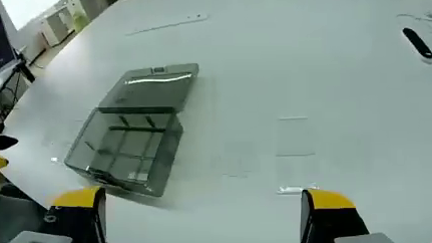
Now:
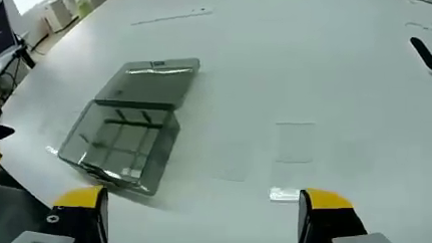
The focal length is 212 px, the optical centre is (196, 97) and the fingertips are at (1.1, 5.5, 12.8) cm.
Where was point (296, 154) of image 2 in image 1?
[297, 148]
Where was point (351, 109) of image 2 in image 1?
[348, 103]
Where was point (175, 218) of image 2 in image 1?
[182, 217]
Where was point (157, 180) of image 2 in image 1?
[164, 181]
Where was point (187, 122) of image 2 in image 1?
[190, 124]
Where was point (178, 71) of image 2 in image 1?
[178, 78]
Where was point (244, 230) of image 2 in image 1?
[250, 225]
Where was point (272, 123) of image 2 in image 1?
[272, 120]
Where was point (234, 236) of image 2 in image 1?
[240, 231]
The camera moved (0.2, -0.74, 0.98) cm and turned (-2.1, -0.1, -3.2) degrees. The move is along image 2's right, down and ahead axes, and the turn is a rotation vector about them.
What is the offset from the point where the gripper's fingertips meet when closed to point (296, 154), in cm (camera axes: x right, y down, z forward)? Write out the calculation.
Same point in image 1: (297, 148)
Lens distortion: too large to triangulate
Depth ≈ 23.1 cm
Right of the camera ≈ 12.2 cm
Down from the camera ≈ 6.9 cm
Offset = (right, down, depth) - fingertips = (12.2, 6.9, 23.1) - (1.1, 5.5, 12.8) = (11.1, 1.4, 10.3) cm
If I closed now, would that point be between the fingertips? no
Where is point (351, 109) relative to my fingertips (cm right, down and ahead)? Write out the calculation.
Same point in image 1: (348, 103)
Lens distortion: too large to triangulate
Depth ≈ 24.6 cm
Right of the camera ≈ 22.4 cm
Down from the camera ≈ 1.8 cm
Offset = (right, down, depth) - fingertips = (22.4, 1.8, 24.6) - (1.1, 5.5, 12.8) = (21.3, -3.7, 11.8) cm
If I closed now, would that point be between the fingertips? no
